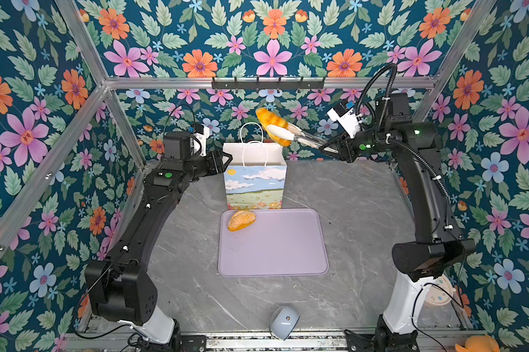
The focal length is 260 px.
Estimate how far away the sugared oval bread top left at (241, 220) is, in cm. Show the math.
Edges: (228, 226), (254, 213)
True size ≈ 11.4 cm
Size in pixels = sqrt((254 - 228)^2 + (226 - 213)^2) = 29 px
Depth = focal length * true size / size in pixels = 260 * 11.4 / 29 = 102.2 cm
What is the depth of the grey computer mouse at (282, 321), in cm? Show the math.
Edges: (275, 335), (290, 307)
True size ≈ 8.5 cm
Size in pixels = sqrt((290 - 275)^2 + (335 - 307)^2) = 32 px
Depth = focal length * true size / size in pixels = 260 * 8.5 / 32 = 69.1 cm
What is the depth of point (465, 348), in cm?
71.9
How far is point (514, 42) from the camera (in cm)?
67.9
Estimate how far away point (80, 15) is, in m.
0.794
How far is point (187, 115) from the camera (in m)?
1.076
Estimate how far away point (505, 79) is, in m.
0.710
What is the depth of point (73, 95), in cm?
82.5
